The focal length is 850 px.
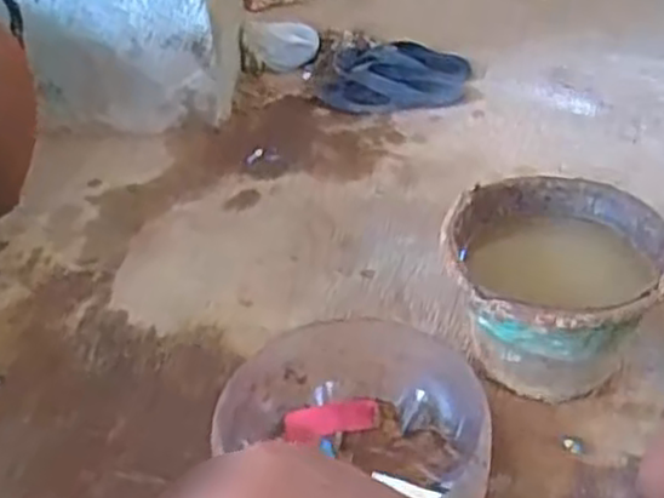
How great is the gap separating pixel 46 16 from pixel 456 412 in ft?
2.939

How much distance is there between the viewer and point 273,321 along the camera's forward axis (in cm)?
104.6

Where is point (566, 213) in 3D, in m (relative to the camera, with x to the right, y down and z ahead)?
(0.276, -0.041, 0.980)

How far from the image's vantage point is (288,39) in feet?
5.136

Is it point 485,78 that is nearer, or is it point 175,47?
point 175,47

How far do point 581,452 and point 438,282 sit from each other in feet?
0.960

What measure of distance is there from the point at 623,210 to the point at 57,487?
654 mm

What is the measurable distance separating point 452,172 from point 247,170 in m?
0.324

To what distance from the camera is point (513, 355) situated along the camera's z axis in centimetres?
87.9

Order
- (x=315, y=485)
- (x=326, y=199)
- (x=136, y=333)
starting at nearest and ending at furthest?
(x=315, y=485), (x=136, y=333), (x=326, y=199)

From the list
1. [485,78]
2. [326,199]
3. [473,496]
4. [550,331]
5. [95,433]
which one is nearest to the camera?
[473,496]

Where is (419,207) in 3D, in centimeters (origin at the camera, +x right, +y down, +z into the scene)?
(12.4, -5.8, 118.5)

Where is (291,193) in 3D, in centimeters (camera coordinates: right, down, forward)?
(-5.8, -8.4, 127.3)

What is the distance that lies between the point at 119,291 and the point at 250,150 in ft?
1.238

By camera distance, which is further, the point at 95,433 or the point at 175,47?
the point at 175,47

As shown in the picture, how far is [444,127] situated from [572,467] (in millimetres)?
694

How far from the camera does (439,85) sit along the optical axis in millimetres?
1478

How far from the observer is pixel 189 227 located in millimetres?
1171

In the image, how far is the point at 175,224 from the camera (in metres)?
1.188

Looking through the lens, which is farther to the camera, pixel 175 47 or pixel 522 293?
pixel 175 47

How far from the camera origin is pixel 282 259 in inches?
44.67

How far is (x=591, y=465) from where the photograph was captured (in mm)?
850

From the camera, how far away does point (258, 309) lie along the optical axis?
1055 millimetres
